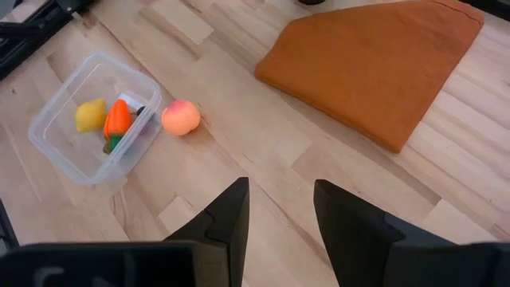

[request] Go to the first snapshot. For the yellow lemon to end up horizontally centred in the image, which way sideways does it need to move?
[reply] right
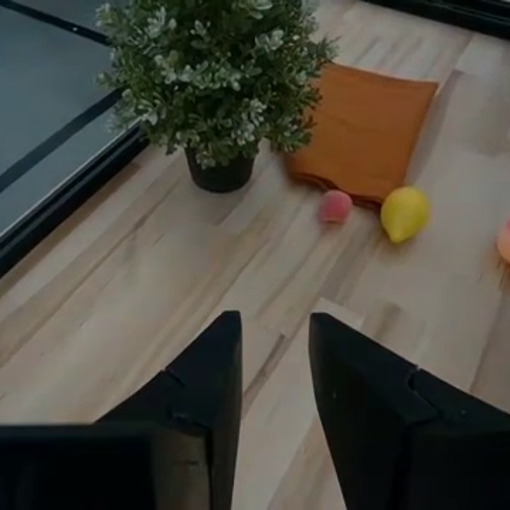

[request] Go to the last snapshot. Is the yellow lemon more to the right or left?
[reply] right
